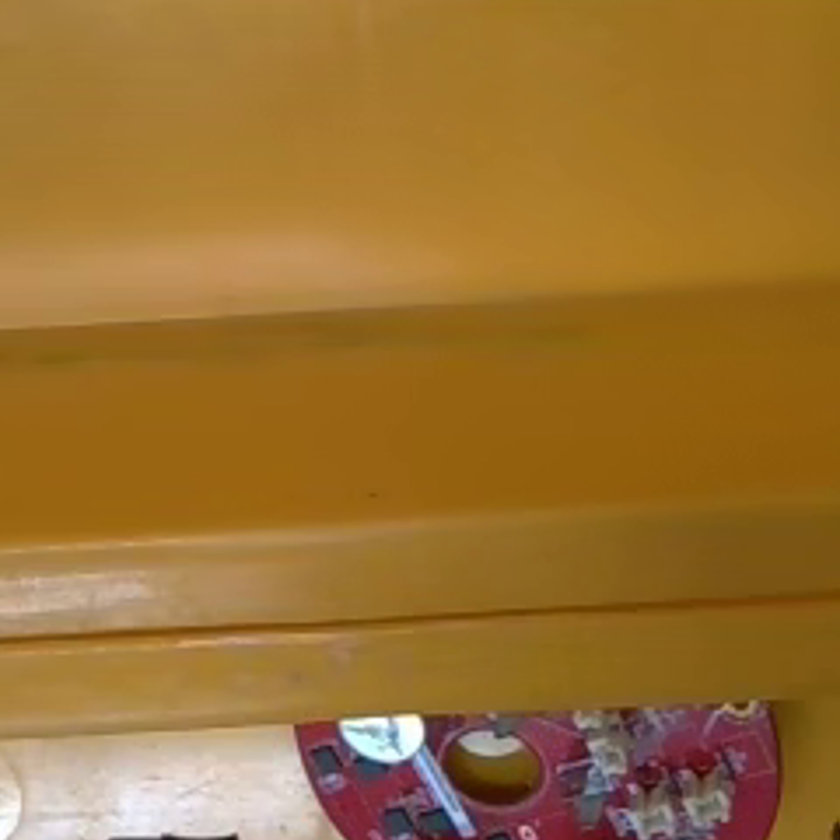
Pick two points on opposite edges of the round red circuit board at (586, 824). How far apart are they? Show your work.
Physical size ≈ 8.4 cm
Opposite edges: (344, 834), (774, 818)
Size in pixels = √((774 - 344)² + (834 - 818)²) = 430 px
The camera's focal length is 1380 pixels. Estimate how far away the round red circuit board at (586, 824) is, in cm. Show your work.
Depth = focal length · physical size / size in pixels = 1380 · 8.4 / 430 = 27.0 cm
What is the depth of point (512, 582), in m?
0.18
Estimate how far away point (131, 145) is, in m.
0.23
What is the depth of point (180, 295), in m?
0.24
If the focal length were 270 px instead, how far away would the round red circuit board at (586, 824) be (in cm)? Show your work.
Depth = focal length · physical size / size in pixels = 270 · 8.4 / 430 = 5.3 cm
